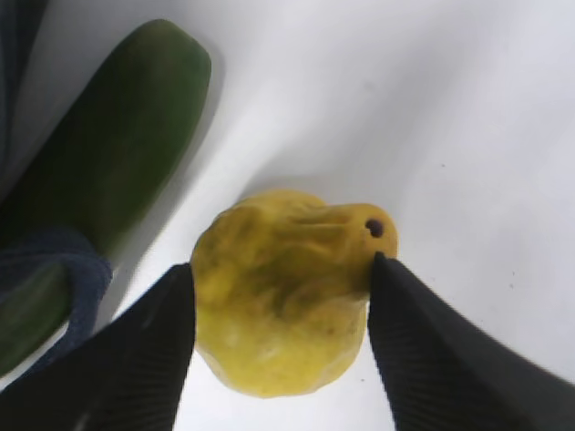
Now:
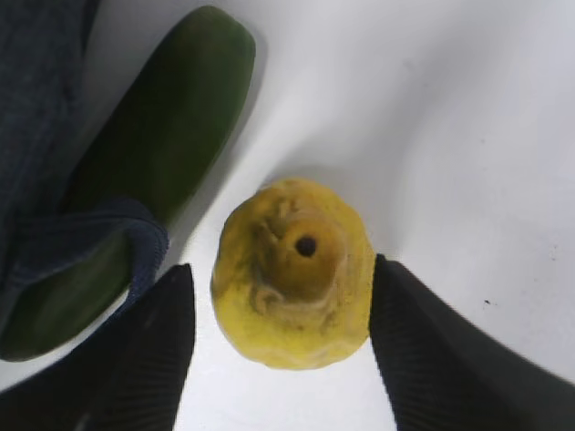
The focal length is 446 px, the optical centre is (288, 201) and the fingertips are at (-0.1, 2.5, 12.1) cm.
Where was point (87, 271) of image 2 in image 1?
[21, 304]
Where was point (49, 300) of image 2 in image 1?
out of view
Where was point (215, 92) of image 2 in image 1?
[167, 109]
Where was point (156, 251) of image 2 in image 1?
[98, 282]
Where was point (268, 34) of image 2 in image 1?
[225, 49]
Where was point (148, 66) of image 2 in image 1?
[93, 82]
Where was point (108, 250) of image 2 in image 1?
[47, 279]
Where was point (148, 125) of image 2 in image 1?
[92, 144]
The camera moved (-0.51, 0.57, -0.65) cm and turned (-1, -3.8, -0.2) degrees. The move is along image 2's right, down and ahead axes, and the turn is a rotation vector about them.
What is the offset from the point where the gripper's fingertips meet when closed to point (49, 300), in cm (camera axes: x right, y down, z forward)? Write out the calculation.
Same point in image 1: out of view, so can't triangulate
Depth by eye ≈ 16.8 cm
Right of the camera = (x - centre x) · depth / focal length = (49 - 288) · 16.8 / 446 = -9.0 cm
Down from the camera = (y - centre y) · depth / focal length = (300 - 201) · 16.8 / 446 = 3.7 cm
From the fingertips = (right, down, depth) - fingertips = (-9.0, 3.7, 16.8) - (-0.1, 2.5, 12.1) = (-8.9, 1.2, 4.7) cm
Would closing now pinch that exact spot? no
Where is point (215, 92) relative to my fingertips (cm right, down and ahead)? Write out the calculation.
Same point in image 1: (167, 109)
Lens distortion: small
Without the rotation = (167, 109) rotated by (1, 3.8, 0.2) degrees = (198, 102)
Shift in x = 198 - 215 = -17 px
Pixels from centre = 198 - 288 = -90 px
Depth = (focal length · move right - pixels from centre · move ahead) / shift = (446 · (-0.51) - (-90) · (-0.65)) / (-17) = (-227.46 - 58.5) / (-17) = -285.96 / (-17) = 16.8 cm
Right of the camera = (x - centre x) · depth / focal length = (215 - 288) · 16.8 / 446 = -2.7 cm
Down from the camera = (y - centre y) · depth / focal length = (92 - 201) · 16.8 / 446 = -4.1 cm
From the fingertips = (right, down, depth) - fingertips = (-2.7, -4.1, 16.8) - (-0.1, 2.5, 12.1) = (-2.6, -6.6, 4.7) cm
Would closing now pinch that exact spot? no
